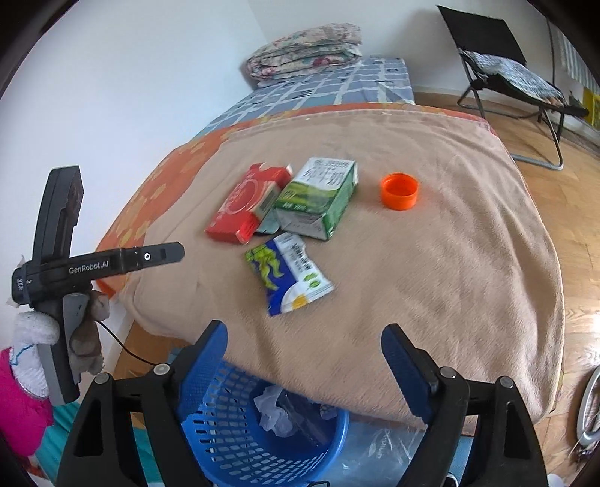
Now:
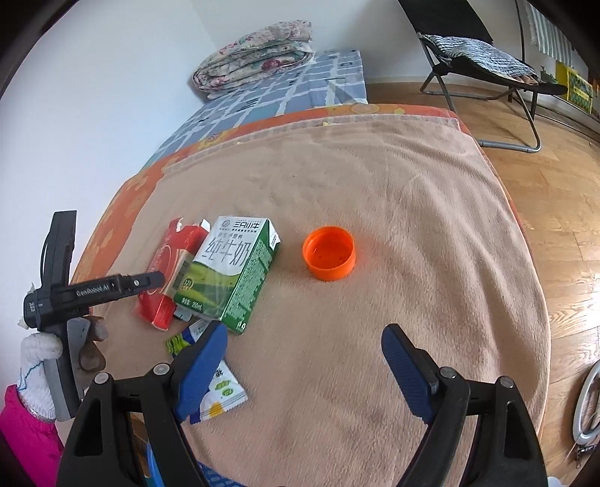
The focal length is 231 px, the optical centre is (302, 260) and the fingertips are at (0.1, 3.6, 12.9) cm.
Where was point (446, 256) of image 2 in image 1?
[480, 203]
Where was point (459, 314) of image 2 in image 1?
[492, 240]
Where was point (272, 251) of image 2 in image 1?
[353, 186]
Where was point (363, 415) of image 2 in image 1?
[430, 306]
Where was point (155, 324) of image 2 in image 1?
[239, 235]
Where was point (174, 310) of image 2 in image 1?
[259, 226]
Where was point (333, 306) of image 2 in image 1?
[402, 226]
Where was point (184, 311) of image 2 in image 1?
[272, 224]
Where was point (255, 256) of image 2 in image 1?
[347, 182]
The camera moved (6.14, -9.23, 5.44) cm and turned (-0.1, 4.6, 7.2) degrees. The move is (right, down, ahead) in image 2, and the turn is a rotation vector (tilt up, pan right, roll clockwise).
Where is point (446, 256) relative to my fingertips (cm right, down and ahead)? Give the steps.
Match in image 1: (480, 203)
Lens distortion: too large to triangulate
Estimated depth ≈ 17.9 cm
Right of the camera ≈ 13.0 cm
Down from the camera ≈ -0.3 cm
Offset = (right, down, depth) - fingertips = (13.0, -0.3, 17.9) - (0.1, 3.6, 12.9) = (12.9, -3.9, 5.0) cm
Between the fingers? no
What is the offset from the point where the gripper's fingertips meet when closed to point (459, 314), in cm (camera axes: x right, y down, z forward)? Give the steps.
Match in image 1: (492, 240)
Lens distortion: too large to triangulate
Estimated depth ≈ 15.3 cm
Right of the camera ≈ 12.9 cm
Down from the camera ≈ 4.5 cm
Offset = (right, down, depth) - fingertips = (12.9, 4.5, 15.3) - (0.1, 3.6, 12.9) = (12.8, 0.9, 2.4) cm
Between the fingers? no
